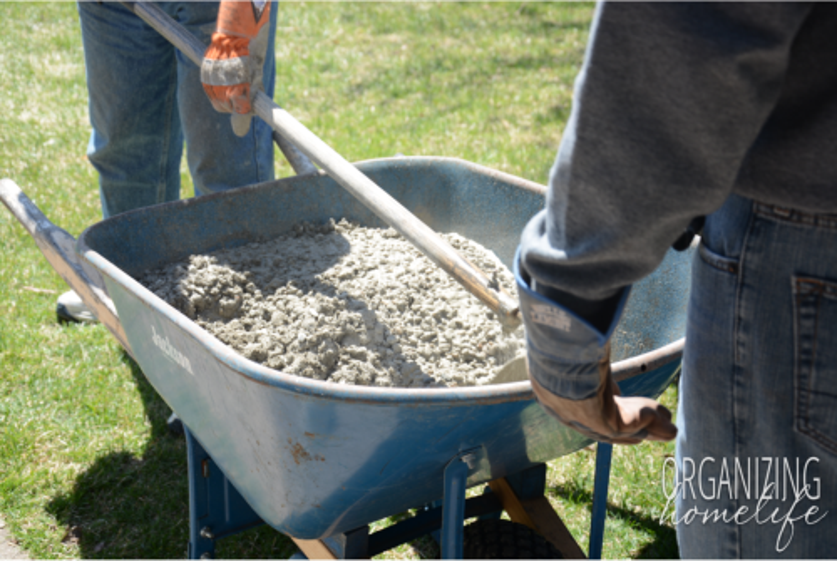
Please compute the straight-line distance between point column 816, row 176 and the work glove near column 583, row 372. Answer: about 0.32 m
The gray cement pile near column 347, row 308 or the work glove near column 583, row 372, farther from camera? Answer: the gray cement pile
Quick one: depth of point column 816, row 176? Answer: about 1.14 m
